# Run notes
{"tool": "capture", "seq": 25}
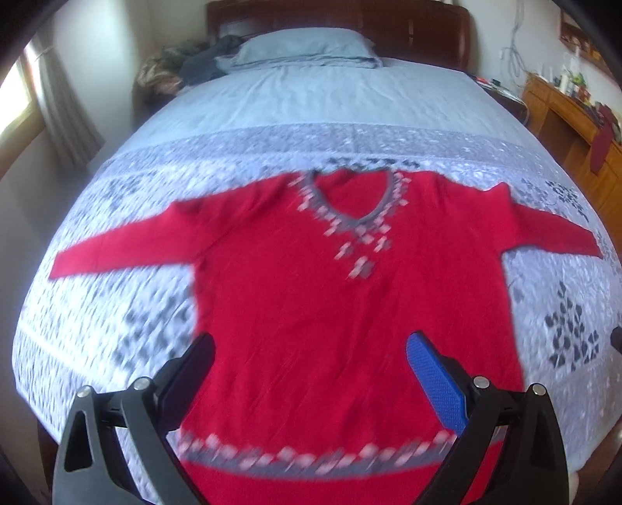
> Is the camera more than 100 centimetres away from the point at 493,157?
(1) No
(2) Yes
(1) No
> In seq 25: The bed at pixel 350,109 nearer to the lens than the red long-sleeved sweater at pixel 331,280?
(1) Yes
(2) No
(2) No
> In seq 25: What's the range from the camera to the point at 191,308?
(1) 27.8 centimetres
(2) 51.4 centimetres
(1) 27.8 centimetres
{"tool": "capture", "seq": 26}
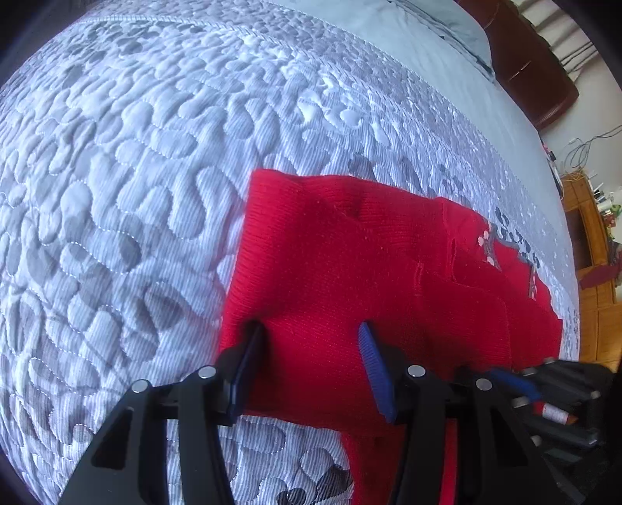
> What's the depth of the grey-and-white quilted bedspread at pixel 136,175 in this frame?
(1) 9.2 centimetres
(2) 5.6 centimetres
(1) 9.2 centimetres
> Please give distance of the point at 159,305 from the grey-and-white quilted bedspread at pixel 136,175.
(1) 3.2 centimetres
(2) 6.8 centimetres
(2) 6.8 centimetres
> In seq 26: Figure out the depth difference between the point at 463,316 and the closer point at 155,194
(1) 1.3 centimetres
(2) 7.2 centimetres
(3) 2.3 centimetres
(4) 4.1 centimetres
(4) 4.1 centimetres
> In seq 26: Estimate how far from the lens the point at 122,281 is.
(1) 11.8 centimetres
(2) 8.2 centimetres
(2) 8.2 centimetres
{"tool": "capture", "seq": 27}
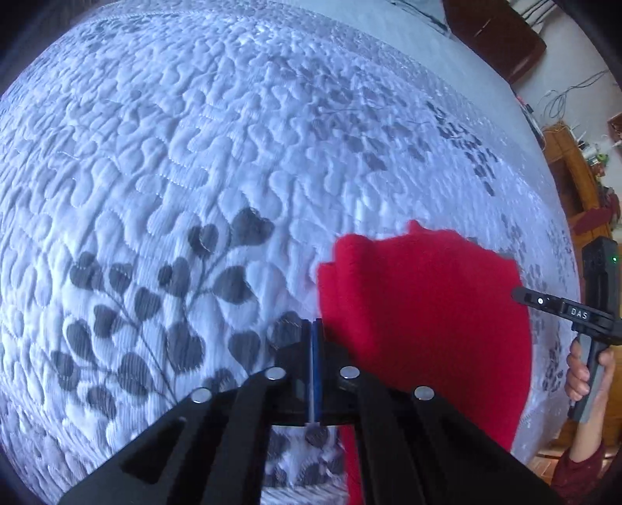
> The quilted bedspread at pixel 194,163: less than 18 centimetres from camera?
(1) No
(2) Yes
(2) Yes
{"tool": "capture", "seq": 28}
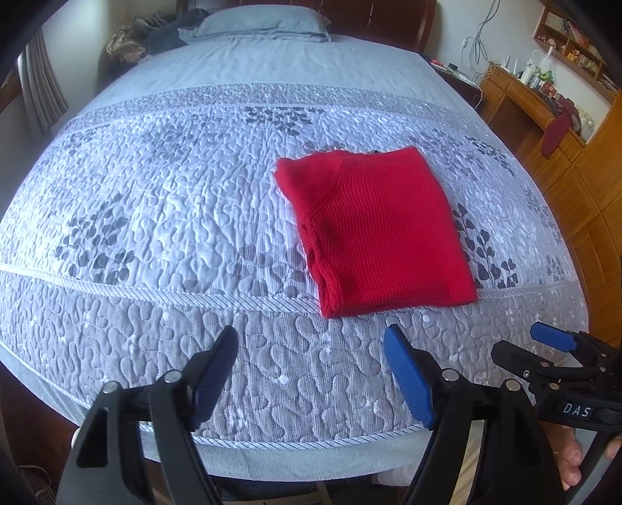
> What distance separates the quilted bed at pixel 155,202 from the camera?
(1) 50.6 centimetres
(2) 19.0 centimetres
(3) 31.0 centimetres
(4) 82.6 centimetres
(3) 31.0 centimetres
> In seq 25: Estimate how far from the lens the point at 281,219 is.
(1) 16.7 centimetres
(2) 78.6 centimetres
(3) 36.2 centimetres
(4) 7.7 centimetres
(3) 36.2 centimetres
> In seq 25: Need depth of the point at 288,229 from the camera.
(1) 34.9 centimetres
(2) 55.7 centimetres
(1) 34.9 centimetres
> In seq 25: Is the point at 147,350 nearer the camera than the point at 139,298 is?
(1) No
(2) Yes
(2) Yes
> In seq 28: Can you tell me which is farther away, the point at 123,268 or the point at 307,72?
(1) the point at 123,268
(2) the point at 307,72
(2) the point at 307,72
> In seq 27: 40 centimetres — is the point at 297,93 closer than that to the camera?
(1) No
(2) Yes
(2) Yes
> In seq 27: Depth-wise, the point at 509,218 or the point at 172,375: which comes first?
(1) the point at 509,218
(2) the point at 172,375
(2) the point at 172,375
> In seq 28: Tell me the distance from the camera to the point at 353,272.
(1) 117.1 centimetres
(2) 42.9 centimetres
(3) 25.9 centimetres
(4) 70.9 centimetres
(3) 25.9 centimetres
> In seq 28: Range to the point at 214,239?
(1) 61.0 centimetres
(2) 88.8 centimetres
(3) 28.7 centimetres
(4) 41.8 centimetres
(3) 28.7 centimetres
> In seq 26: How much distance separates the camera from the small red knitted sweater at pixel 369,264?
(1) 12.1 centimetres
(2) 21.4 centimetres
(1) 12.1 centimetres
